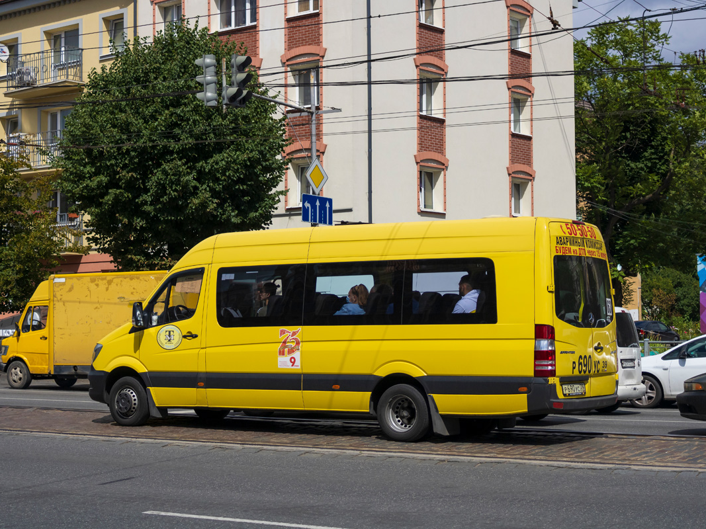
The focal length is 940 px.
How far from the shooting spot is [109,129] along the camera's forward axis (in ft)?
79.0

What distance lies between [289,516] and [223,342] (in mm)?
5740

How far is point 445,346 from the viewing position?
1109 cm

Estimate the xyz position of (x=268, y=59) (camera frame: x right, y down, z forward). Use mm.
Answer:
(-2674, -6537, 30069)

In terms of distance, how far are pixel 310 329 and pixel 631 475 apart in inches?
183

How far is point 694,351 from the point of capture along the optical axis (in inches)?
666

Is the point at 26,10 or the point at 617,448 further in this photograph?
the point at 26,10

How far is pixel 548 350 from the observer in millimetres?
10518

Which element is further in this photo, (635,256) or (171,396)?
(635,256)

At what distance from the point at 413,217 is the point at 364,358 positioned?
1824cm

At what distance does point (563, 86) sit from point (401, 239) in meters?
26.8

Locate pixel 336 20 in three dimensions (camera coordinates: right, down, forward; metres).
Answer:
(-0.50, -7.40, 28.69)

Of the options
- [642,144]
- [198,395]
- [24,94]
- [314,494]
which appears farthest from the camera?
[642,144]

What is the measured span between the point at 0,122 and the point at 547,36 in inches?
881

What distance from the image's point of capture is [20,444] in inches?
465

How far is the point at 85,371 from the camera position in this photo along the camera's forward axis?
74.8 ft

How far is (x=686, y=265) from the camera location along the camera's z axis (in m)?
47.6

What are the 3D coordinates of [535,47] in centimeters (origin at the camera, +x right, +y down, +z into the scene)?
(672, -798, 3476)

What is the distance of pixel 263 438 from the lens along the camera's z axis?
39.8 ft

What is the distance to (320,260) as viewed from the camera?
12196mm

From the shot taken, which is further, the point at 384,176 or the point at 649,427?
the point at 384,176

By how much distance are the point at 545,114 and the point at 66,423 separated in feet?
82.6

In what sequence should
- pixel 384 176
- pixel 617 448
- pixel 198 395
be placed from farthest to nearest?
1. pixel 384 176
2. pixel 198 395
3. pixel 617 448
